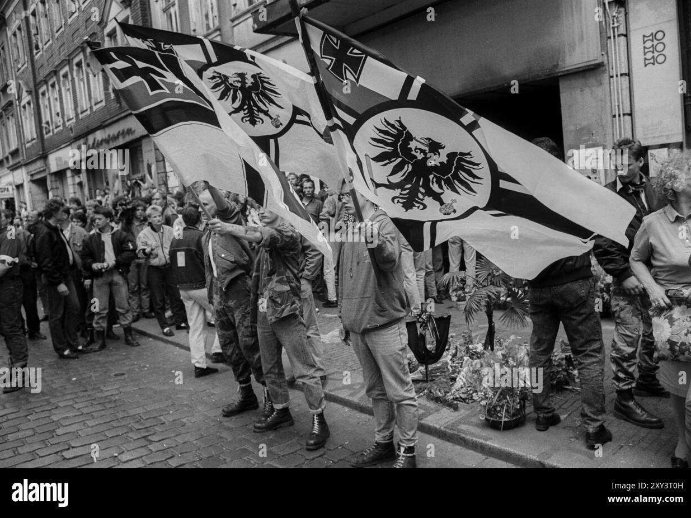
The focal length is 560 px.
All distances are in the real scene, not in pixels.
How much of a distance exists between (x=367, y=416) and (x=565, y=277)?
2.31 meters

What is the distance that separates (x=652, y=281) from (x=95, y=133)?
26498mm

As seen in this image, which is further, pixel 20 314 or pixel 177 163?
pixel 20 314

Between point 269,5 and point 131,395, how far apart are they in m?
9.37

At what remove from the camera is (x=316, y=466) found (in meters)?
4.30

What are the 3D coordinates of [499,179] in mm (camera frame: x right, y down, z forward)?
(902, -462, 3245)

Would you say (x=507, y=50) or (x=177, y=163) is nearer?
(x=177, y=163)

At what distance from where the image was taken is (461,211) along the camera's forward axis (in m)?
3.35

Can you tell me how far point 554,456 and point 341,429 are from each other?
1.86 metres

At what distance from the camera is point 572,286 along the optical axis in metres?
4.09

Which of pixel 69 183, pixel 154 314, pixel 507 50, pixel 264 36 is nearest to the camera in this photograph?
pixel 507 50

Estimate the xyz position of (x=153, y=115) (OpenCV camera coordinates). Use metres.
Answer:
(-1.51, -1.13, 4.38)

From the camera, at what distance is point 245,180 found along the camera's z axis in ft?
13.7

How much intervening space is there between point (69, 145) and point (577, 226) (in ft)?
102

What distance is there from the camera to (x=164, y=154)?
4.31 m

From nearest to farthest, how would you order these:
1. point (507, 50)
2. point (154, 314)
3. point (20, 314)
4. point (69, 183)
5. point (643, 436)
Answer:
point (643, 436) < point (20, 314) < point (507, 50) < point (154, 314) < point (69, 183)

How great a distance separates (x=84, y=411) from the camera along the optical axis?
6.08 meters

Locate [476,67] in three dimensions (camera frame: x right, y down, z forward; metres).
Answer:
(2.46, -3.60, 10.43)

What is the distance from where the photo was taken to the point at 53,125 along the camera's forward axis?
31.5m

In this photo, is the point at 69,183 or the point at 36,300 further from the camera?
the point at 69,183

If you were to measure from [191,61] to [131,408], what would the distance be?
378 centimetres

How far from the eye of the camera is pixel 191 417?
5623 mm

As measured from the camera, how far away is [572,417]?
4.66 meters
